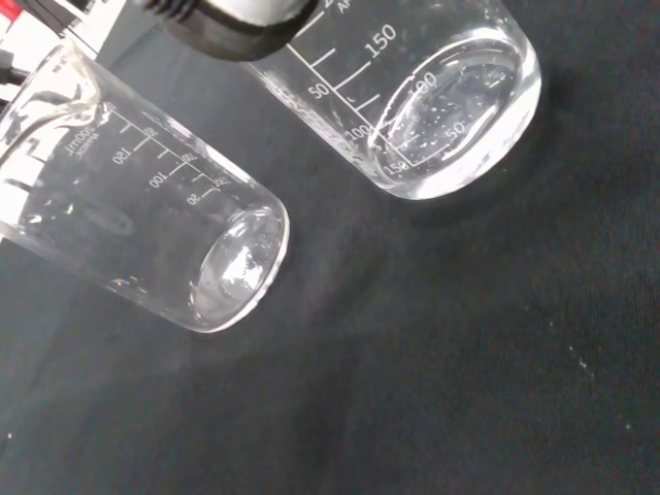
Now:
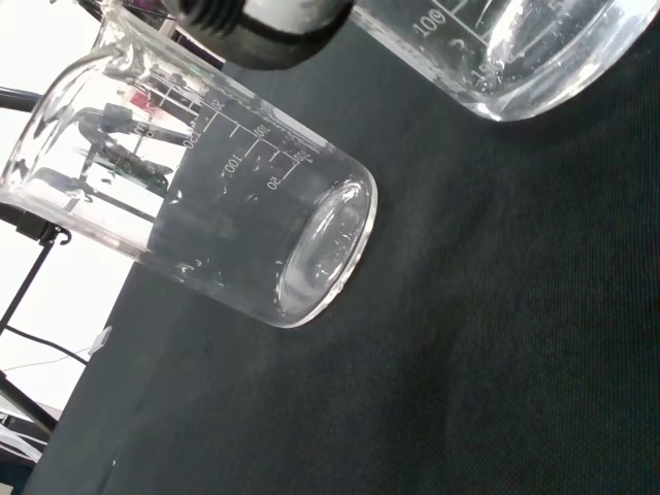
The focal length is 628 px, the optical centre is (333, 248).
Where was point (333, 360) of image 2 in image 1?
[248, 369]
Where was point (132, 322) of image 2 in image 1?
[13, 294]
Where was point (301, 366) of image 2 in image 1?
[216, 370]
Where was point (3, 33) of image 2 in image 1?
out of view
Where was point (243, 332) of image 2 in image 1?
[154, 329]
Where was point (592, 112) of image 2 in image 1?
[463, 209]
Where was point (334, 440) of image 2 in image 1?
[249, 437]
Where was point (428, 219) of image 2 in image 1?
[334, 261]
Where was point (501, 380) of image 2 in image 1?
[387, 404]
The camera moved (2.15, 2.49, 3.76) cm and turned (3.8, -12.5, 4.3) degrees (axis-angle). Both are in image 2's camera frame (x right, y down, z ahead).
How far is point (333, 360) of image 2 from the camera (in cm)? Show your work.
Match in image 1: (248, 369)
Lens distortion: small
With the camera's turn undone = (248, 369) rotated by (-3.8, 12.5, -4.3) degrees = (396, 413)
Parallax in x = 396 - 333 = 63 px
Pixels from centre = 396 - 333 = 63 px
Depth = (focal length × move right - pixels from centre × move ahead) / parallax = (628 × 2.15 - 63 × 3.76) / 63 = (1350.2 - 236.88) / 63 = 1113.32 / 63 = 17.7 cm
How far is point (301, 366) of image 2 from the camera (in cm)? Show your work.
Match in image 1: (216, 370)
Lens distortion: small
With the camera's turn undone = (216, 370) rotated by (-3.8, 12.5, -4.3) degrees = (365, 415)
Parallax in x = 365 - 301 = 64 px
Pixels from centre = 365 - 333 = 32 px
Depth = (focal length × move right - pixels from centre × move ahead) / parallax = (628 × 2.15 - 32 × 3.76) / 64 = (1350.2 - 120.32) / 64 = 1229.88 / 64 = 19.2 cm
